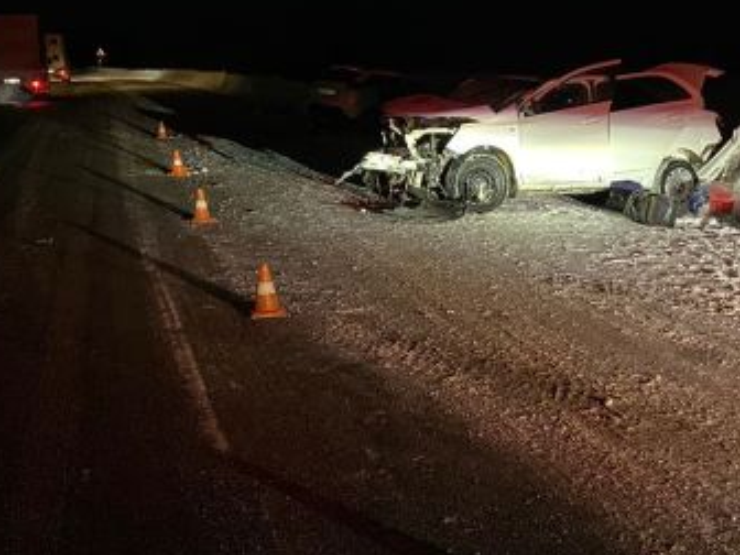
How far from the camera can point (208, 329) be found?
8888mm

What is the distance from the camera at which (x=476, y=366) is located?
7684 millimetres

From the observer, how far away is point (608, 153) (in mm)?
14036

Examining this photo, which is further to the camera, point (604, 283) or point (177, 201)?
point (177, 201)

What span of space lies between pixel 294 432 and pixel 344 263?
5.18m

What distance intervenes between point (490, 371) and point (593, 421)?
3.96 feet

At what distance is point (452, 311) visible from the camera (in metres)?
9.26

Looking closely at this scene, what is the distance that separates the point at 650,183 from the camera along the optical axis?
14110 millimetres

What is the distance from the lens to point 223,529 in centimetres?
519

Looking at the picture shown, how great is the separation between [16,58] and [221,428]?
4240 centimetres

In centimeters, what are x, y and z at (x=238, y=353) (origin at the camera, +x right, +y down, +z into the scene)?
(-93, 55, 817)

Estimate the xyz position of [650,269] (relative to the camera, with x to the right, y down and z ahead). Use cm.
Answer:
(277, -8, 1070)

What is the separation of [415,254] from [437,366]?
428 cm

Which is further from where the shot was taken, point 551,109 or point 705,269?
point 551,109

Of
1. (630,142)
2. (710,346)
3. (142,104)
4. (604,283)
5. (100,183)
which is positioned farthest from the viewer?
(142,104)

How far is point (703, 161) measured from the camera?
560 inches

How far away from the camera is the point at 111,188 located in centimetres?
1759

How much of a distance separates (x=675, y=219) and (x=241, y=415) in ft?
26.4

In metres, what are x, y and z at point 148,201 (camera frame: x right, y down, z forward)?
(-3.06, -1.06, 16.14)

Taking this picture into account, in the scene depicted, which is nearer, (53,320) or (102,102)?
(53,320)

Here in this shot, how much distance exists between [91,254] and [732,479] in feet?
26.6

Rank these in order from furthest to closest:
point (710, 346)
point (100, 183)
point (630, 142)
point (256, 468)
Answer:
point (100, 183) → point (630, 142) → point (710, 346) → point (256, 468)

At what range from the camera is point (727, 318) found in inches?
345
